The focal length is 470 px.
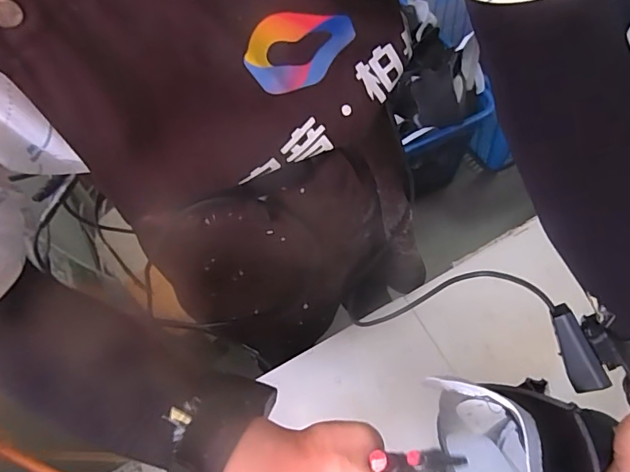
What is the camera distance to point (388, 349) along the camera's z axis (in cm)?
64.4

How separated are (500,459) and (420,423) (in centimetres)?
10.2

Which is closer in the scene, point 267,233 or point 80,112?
point 80,112

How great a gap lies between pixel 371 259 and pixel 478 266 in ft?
0.578

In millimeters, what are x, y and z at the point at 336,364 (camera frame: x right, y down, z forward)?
(30, 174, 639)

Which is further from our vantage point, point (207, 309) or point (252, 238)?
point (207, 309)

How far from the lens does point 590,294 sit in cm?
34.9

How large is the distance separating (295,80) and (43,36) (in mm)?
154

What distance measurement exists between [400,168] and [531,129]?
44.95 inches

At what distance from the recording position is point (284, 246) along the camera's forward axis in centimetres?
48.7

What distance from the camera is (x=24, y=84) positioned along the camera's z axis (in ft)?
0.782

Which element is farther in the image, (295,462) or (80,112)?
(295,462)

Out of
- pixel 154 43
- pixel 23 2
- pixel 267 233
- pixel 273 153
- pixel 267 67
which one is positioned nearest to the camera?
pixel 23 2

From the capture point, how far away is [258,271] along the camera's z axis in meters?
0.523

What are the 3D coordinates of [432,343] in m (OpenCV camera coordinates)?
(0.163, 0.149, 0.643)

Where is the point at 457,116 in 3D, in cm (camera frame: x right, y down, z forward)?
(41.1, -34.6, 133.2)

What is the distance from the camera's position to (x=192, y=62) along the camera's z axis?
0.278m

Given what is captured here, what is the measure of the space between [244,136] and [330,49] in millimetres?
82

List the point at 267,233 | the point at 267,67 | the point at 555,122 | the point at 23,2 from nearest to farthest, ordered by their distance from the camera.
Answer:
the point at 23,2 < the point at 267,67 < the point at 267,233 < the point at 555,122

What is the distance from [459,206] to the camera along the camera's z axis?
1755mm

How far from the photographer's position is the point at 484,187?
173.7 cm

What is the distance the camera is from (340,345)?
651 mm

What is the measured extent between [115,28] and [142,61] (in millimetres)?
24
